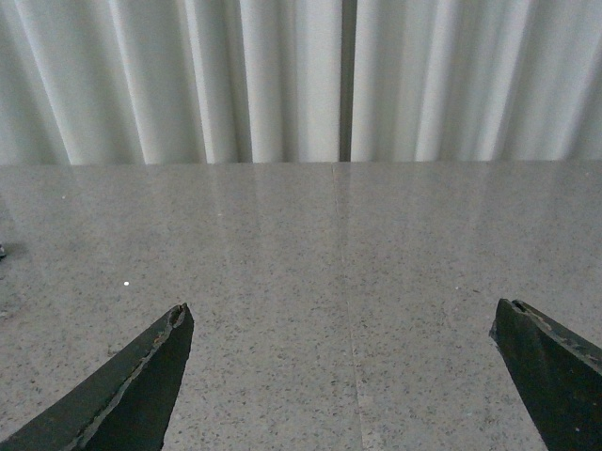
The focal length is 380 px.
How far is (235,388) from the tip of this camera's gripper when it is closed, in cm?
19.8

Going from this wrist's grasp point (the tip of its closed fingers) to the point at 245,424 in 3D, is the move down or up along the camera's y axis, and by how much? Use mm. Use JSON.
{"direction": "down", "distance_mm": 106}

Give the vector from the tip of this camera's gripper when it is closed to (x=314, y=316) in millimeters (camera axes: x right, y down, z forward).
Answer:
(4, 53, 229)

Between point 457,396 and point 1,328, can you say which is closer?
point 457,396

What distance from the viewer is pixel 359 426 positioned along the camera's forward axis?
0.243 meters

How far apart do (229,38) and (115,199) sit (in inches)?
12.32

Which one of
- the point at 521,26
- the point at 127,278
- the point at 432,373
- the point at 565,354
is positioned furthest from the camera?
the point at 521,26

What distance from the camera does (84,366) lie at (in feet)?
0.932

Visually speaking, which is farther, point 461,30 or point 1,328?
point 461,30

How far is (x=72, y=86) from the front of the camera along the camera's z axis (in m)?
0.622

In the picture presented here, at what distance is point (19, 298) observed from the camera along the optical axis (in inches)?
13.89

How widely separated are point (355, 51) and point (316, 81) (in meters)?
0.076

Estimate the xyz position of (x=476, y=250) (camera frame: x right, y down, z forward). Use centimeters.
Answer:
(19.5, 2.3, 41.6)

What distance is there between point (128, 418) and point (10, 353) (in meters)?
0.307

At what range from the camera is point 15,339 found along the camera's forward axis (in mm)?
308

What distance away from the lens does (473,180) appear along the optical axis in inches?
23.11

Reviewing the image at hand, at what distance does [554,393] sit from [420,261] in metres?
0.327

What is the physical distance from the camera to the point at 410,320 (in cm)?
32.3

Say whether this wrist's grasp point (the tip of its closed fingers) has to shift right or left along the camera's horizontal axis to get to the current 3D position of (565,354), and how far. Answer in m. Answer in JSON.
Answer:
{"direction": "right", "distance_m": 0.046}

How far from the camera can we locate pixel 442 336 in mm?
307

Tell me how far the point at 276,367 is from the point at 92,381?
228 mm

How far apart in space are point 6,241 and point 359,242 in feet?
1.380

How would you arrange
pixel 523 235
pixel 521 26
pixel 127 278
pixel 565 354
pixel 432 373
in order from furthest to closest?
pixel 521 26, pixel 523 235, pixel 127 278, pixel 432 373, pixel 565 354

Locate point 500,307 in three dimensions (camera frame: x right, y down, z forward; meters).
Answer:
(0.053, 0.021, 0.099)

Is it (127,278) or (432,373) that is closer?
(432,373)

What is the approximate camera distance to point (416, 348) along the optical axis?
0.976 ft

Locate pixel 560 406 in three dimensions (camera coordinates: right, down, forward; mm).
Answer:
(55, 37, 79)
